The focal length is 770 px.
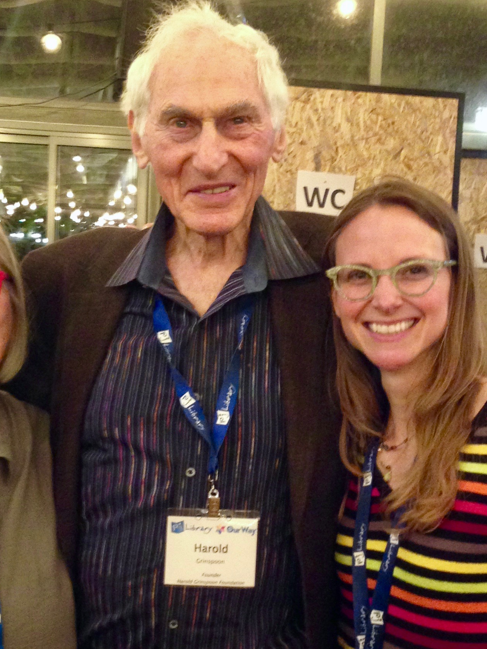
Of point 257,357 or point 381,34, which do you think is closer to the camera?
point 257,357

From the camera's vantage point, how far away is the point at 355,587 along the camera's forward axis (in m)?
1.31

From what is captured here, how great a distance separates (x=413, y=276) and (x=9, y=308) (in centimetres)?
77

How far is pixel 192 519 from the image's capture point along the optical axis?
4.60 feet

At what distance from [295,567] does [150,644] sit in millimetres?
309

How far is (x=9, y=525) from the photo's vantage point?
1385 mm

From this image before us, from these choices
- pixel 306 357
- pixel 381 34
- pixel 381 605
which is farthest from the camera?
pixel 381 34

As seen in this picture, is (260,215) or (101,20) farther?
(101,20)

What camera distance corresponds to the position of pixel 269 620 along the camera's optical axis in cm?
141

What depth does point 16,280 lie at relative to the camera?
1.56 m

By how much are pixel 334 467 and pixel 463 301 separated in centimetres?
38

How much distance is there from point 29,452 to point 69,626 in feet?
1.16

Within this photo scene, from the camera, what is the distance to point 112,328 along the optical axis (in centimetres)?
161

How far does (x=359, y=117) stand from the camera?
3.81 metres

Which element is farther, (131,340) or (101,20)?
(101,20)

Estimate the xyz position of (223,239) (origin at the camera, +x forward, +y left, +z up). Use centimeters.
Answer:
(169, 4, 18)

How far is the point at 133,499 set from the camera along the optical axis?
1.44 metres

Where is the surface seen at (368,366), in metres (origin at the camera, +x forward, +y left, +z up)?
(1.50, -0.24, -0.08)

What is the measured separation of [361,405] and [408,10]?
4.87 meters

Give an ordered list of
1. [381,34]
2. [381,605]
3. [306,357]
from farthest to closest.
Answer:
[381,34], [306,357], [381,605]

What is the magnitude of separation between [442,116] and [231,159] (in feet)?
8.39

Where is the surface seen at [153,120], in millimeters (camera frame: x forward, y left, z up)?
(1678, 189, 421)

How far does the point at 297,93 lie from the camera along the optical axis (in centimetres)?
375
